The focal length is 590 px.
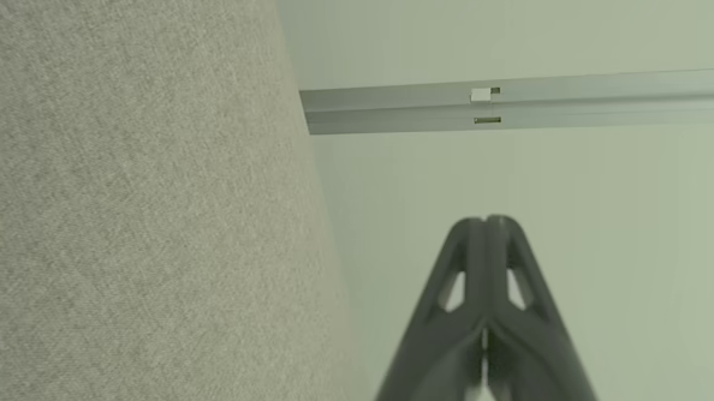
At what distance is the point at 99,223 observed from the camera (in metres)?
0.219

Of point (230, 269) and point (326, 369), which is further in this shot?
point (326, 369)

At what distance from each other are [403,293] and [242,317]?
0.619 meters

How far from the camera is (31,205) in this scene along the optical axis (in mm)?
194

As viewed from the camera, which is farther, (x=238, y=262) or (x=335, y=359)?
(x=335, y=359)

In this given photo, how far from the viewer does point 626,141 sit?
0.711 m

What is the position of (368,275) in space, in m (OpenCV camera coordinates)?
(0.020, 0.115, 0.913)

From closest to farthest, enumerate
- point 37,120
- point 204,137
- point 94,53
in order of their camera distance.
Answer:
point 37,120 < point 94,53 < point 204,137

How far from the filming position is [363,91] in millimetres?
749

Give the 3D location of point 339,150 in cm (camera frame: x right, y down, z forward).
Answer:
(-2.1, -6.9, 81.5)

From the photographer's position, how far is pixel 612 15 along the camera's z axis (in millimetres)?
628

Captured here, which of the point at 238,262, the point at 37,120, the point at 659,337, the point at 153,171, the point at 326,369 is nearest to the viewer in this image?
the point at 37,120

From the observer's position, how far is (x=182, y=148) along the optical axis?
26.8cm

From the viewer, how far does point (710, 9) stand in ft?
1.967

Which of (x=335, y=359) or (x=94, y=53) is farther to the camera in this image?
(x=335, y=359)

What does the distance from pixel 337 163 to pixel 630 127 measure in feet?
1.295

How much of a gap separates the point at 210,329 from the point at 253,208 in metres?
0.072

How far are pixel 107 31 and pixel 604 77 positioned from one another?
591 millimetres

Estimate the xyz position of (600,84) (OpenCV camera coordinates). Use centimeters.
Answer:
(29.4, -14.3, 67.4)

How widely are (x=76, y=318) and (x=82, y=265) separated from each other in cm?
1.7

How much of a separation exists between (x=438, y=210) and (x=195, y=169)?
0.582 metres

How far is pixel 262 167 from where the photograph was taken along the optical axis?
1.130 ft

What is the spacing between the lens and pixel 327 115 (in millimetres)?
780
